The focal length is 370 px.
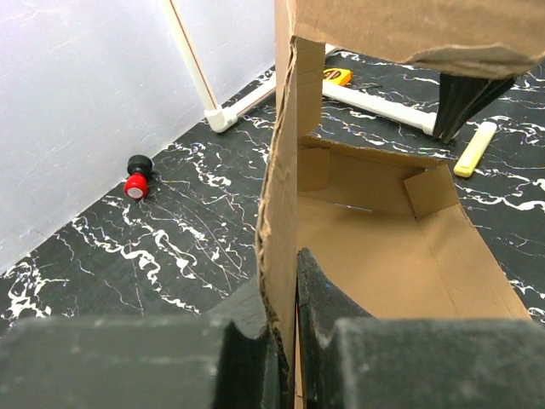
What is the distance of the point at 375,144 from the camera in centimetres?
58.1

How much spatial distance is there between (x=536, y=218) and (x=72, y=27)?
0.688 m

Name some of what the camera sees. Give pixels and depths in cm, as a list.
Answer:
- paper box [388, 256]: 41.4 cm

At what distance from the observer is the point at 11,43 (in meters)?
0.521

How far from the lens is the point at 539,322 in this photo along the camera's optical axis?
0.340 metres

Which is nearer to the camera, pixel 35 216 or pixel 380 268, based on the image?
pixel 380 268

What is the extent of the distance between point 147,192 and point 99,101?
0.546 ft

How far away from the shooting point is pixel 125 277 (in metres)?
0.523

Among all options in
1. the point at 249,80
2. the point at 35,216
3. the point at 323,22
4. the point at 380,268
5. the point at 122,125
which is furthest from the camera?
the point at 249,80

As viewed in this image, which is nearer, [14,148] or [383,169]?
[383,169]

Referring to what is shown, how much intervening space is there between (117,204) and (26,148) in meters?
0.151

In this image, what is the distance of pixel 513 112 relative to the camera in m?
0.551

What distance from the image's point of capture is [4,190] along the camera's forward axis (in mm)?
568

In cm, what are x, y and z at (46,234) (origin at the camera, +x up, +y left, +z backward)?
(-5.0, 37.0, -62.8)

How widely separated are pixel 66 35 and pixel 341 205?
18.74 inches

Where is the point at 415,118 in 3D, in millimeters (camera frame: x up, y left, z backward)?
(135, -225, -562)

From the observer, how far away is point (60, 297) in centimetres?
52.8

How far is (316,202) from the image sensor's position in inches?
17.37
